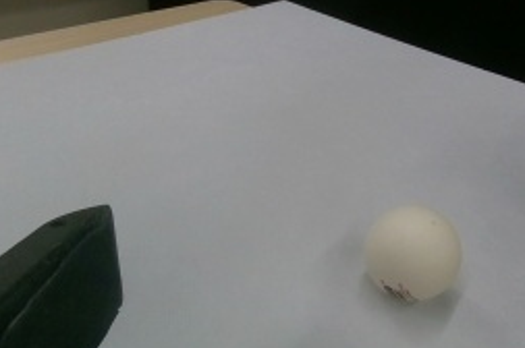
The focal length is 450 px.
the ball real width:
0.04 meters
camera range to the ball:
0.17 meters
